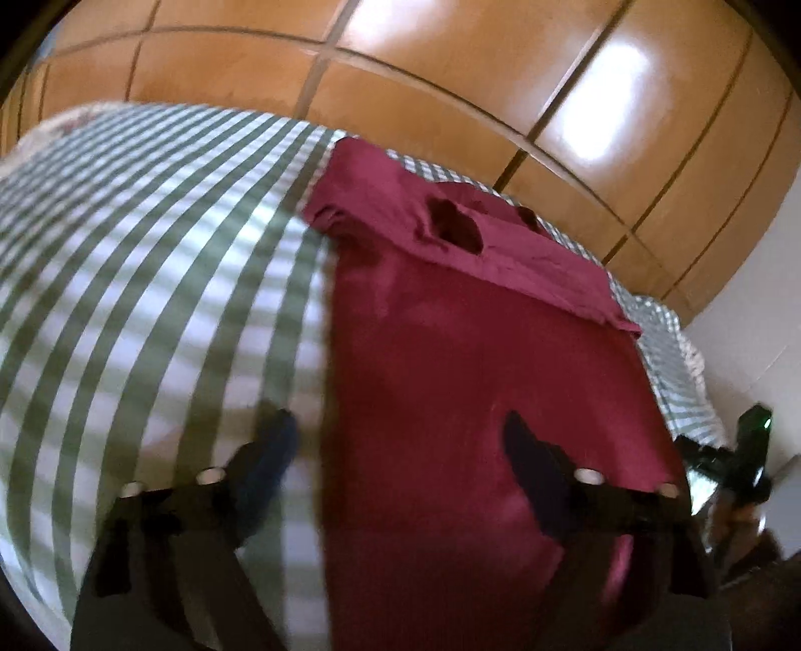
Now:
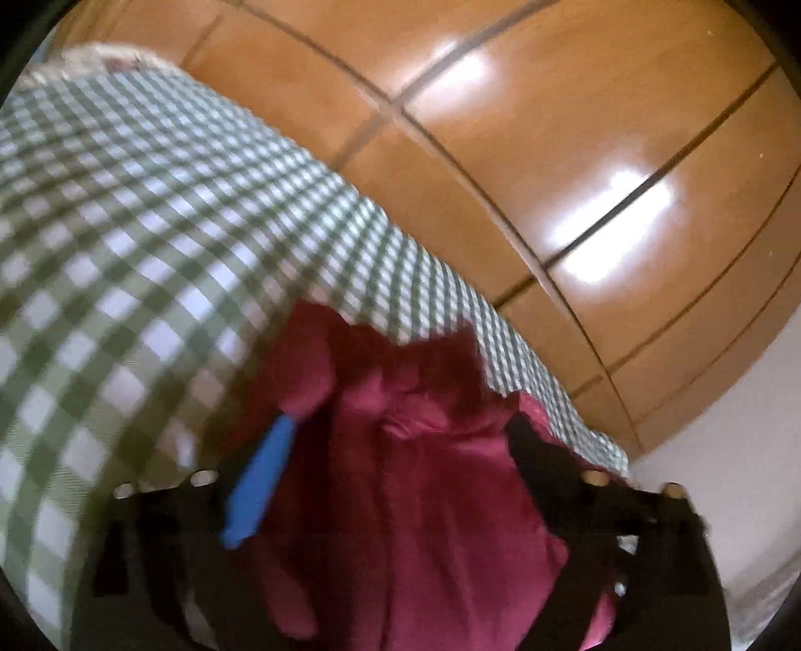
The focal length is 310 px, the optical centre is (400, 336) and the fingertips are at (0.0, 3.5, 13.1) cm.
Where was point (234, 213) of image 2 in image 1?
[202, 185]
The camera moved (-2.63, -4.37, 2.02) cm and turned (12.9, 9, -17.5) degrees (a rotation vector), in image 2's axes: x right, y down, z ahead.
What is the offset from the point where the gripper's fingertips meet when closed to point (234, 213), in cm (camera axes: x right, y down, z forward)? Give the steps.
Match in image 1: (202, 185)
Lens distortion: too large to triangulate
Depth by eye ≈ 18.6 cm
Right of the camera ≈ -11.9 cm
Down from the camera ≈ -8.9 cm
Offset = (right, down, depth) - fingertips = (-11.9, -8.9, 18.6) - (0.0, 3.5, 13.1) = (-11.9, -12.4, 5.5) cm
Between the fingers? no
